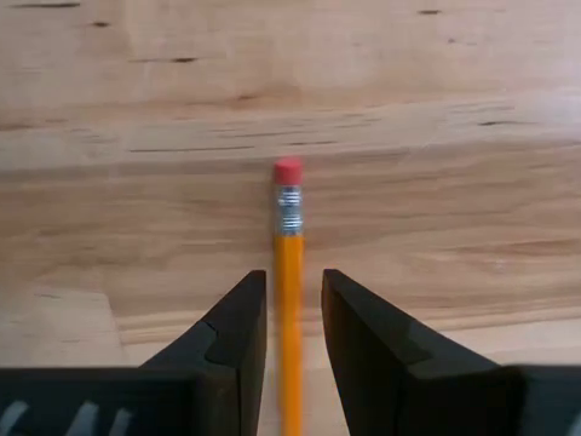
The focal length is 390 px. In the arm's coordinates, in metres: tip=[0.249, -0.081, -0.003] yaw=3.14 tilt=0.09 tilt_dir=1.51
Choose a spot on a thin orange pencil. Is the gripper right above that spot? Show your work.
Thin orange pencil: pixel (288, 262)
Where the gripper would land: (298, 272)
Offset right in the image ≈ -0.003 m
Offset up in the image ≈ 0.003 m
Image right, in the arm's axes = (cos(yaw), sin(yaw)) = (cos(3.14), sin(3.14)) = (-1.000, 0.002)
Image up, in the arm's axes = (-sin(yaw), cos(yaw)) = (-0.002, -1.000)
Move = offset right * image right + offset up * image up = -0.003 * (-1.000, 0.002) + 0.003 * (-0.002, -1.000) = (0.003, -0.003) m
Goal = tip + move = (0.249, -0.081) + (0.003, -0.003) = (0.252, -0.084) m
Length of the move = sqrt(0.003^2 + (-0.003)^2) = 0.004 m
Lined up (within 0.02 m)? 0.004 < 0.02, so yes
